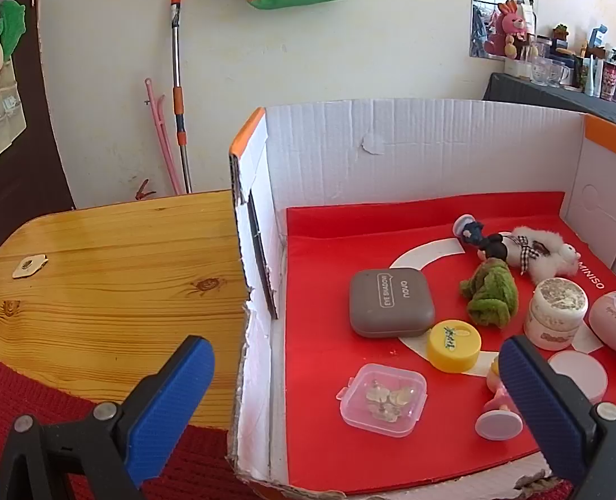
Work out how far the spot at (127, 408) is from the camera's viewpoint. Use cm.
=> 7.1 centimetres.
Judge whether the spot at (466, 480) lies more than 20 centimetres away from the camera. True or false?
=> False.
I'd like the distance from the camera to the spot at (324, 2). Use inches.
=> 37.0 inches.
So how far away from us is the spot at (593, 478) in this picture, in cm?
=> 3.6 centimetres.
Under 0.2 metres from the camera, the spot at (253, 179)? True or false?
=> True.
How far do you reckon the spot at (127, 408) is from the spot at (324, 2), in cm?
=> 122.6 centimetres.
